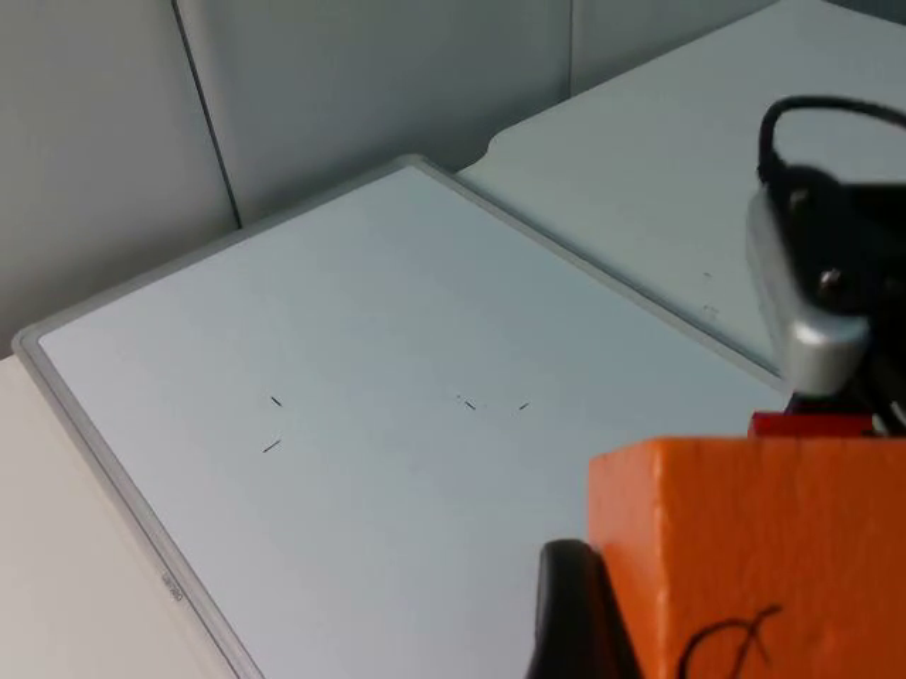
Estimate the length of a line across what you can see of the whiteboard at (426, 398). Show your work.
Real size ≈ 38.0 cm
Endpoints: (173, 571), (605, 277)
Apparent size = √((605 - 173)² + (571 - 277)²) = 523 px
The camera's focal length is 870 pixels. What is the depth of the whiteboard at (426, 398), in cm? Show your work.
Distance = focal length · real size / apparent size = 870 · 38.0 / 523 = 63.2 cm
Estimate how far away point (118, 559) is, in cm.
53.0
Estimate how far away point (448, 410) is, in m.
0.591
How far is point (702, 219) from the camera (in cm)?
75.3
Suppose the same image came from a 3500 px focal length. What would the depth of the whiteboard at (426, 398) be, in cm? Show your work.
Distance = focal length · real size / apparent size = 3500 · 38.0 / 523 = 254.3 cm
